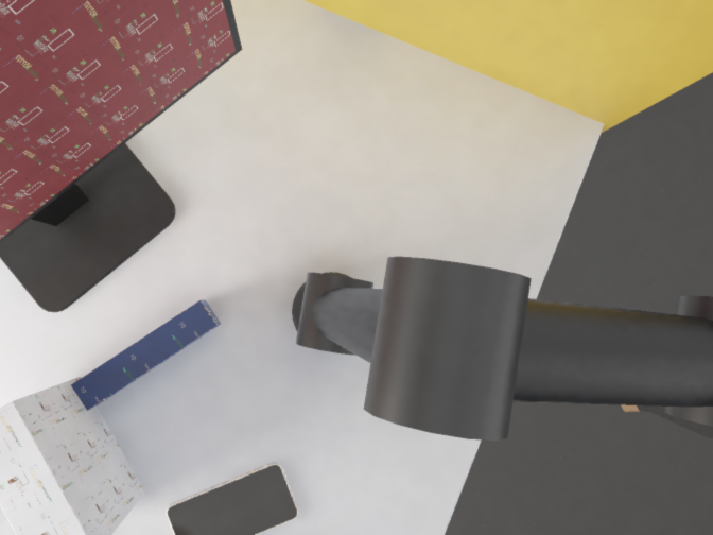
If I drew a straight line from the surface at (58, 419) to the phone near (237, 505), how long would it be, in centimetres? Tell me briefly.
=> Best guess: 25.6cm.
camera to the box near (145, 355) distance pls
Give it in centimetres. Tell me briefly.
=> About 76.7cm.
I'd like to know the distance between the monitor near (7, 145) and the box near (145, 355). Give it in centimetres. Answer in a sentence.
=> They're about 32.1cm apart.
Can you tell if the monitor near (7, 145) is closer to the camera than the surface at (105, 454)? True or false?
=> true
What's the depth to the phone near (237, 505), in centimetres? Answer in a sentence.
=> It's 80.6cm away.
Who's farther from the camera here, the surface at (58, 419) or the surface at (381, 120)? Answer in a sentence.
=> The surface at (381, 120) is further away.
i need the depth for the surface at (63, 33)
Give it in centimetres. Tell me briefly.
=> Looks like 45.6cm.
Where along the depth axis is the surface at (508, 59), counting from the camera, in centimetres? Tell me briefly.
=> Approximately 80.4cm.
